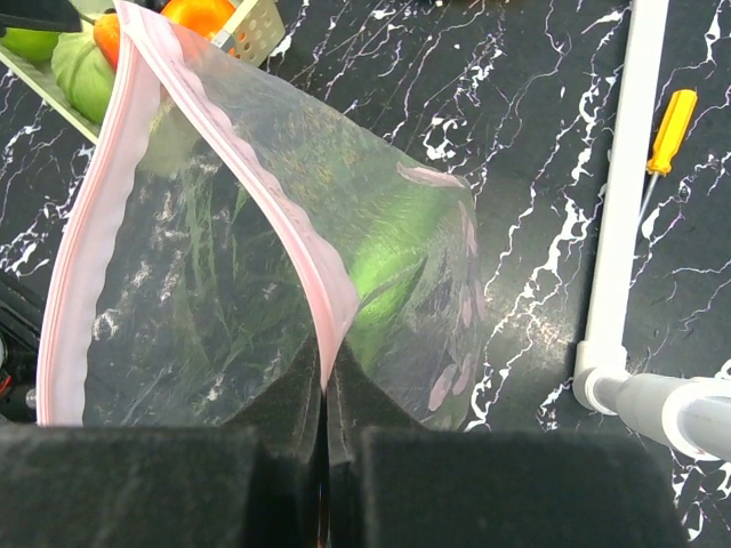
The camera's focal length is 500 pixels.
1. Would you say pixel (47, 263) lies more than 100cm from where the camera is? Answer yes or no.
no
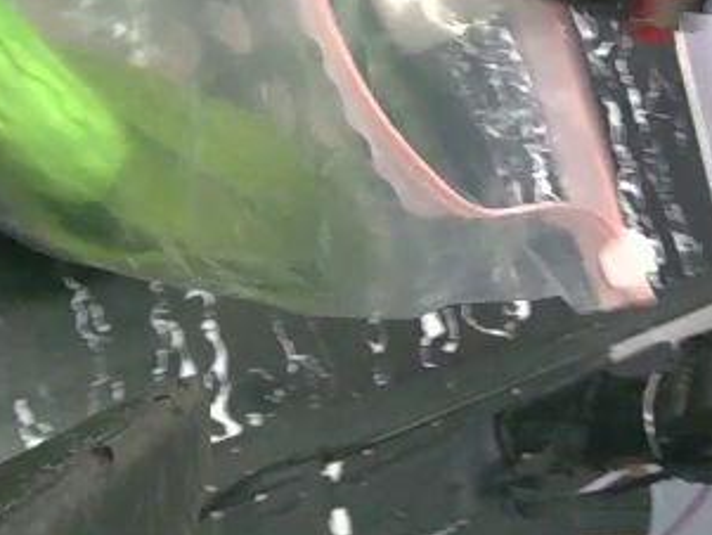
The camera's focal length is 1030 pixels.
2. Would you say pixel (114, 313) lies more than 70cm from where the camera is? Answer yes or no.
no
